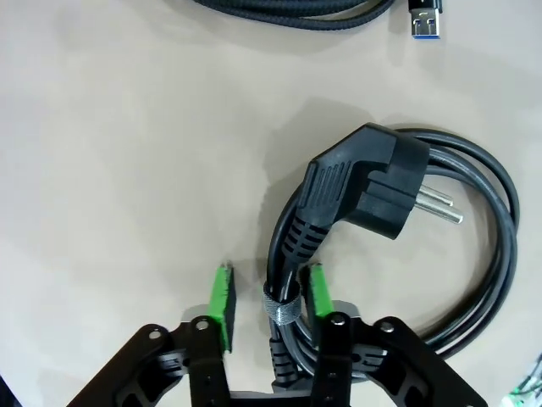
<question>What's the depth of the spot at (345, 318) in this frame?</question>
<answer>0.106 meters</answer>
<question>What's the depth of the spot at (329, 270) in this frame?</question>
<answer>0.151 meters</answer>
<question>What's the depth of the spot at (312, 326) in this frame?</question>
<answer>0.116 meters</answer>
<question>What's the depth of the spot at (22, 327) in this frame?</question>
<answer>0.179 meters</answer>
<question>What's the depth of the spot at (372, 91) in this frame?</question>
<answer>0.119 meters</answer>
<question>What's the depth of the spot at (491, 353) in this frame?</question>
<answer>0.187 meters</answer>
